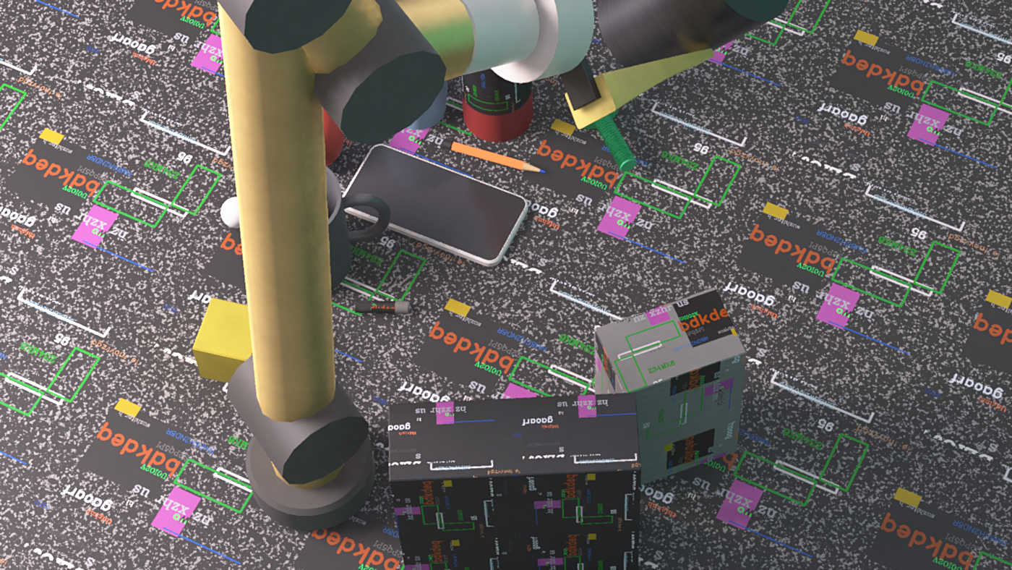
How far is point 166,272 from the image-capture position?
1980 mm

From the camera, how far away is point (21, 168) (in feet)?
6.685

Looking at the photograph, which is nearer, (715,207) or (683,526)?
(683,526)

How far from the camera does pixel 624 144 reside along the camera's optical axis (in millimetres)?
2000

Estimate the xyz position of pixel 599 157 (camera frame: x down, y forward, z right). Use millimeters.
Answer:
(-108, 2022, 79)

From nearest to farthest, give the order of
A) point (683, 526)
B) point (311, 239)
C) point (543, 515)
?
point (311, 239) < point (543, 515) < point (683, 526)

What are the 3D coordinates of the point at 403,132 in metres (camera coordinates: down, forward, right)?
(-0.131, 2.042, -0.088)

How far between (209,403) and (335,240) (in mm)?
166

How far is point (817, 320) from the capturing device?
193.4 cm

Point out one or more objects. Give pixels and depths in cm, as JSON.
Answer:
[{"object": "box", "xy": [676, 380], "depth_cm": 173.5}, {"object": "phone", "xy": [439, 205], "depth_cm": 199.4}]

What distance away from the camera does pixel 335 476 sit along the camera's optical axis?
1839mm

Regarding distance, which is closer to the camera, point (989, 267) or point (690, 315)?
point (690, 315)

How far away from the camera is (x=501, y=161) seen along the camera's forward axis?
2016mm

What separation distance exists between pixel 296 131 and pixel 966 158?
757mm

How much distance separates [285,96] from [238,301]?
56.4cm

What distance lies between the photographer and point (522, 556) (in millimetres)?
1774

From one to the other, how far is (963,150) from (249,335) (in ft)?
2.038

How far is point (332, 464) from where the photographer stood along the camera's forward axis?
70.46 inches
